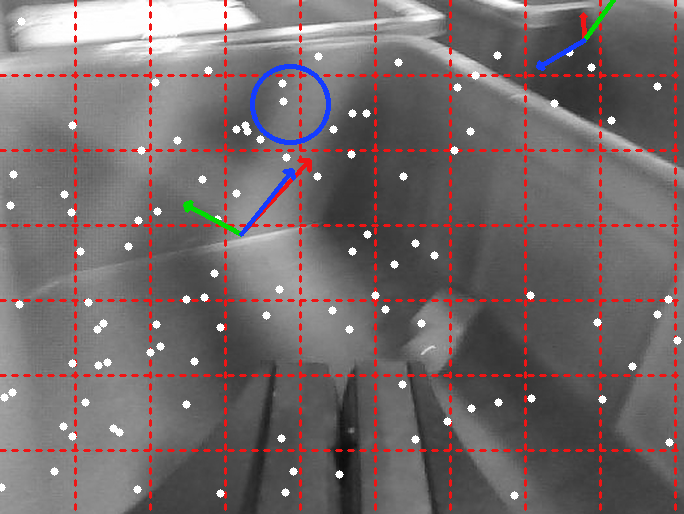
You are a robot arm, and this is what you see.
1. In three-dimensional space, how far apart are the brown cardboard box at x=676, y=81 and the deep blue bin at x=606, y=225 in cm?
Looks like 23.1 centimetres.
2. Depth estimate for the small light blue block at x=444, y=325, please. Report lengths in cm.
The depth is 42.6 centimetres.
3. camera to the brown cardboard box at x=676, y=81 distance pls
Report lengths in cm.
About 51.3 centimetres.
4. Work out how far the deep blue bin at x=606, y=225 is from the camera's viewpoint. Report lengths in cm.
35.7 centimetres, roughly.
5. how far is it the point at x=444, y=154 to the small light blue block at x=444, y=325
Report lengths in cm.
They're about 12.8 centimetres apart.
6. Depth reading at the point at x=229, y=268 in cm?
About 48.7 centimetres.
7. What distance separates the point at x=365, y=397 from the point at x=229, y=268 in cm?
Roughly 39.5 centimetres.
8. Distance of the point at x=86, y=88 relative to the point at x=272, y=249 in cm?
18.3 centimetres
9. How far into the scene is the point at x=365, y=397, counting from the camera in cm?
10.2 centimetres.
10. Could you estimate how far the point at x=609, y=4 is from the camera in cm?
56.8 centimetres from the camera.
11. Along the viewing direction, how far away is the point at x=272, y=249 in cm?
Roughly 50.9 centimetres.
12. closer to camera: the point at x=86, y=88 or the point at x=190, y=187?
Pretty sure it's the point at x=86, y=88.
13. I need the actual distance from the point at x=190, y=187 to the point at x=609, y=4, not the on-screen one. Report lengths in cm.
My estimate is 39.9 centimetres.
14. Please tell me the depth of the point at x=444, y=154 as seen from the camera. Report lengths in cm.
Around 47.1 centimetres.
